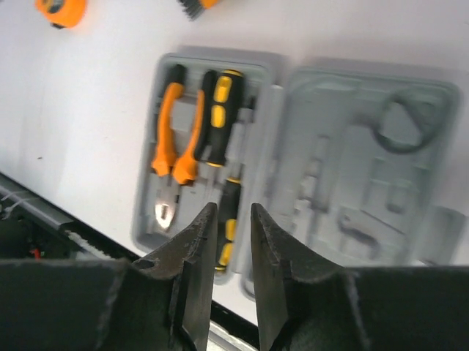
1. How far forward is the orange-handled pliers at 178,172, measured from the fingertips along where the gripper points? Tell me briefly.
It's 4 in.
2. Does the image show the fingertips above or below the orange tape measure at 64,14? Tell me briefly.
The fingertips appear below the orange tape measure at 64,14 in the image.
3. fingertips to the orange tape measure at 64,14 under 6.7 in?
nope
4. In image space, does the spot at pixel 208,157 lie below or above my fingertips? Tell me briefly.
The spot at pixel 208,157 appears above the fingertips in the picture.
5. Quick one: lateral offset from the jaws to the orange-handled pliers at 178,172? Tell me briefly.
Best guess: 2 in left.
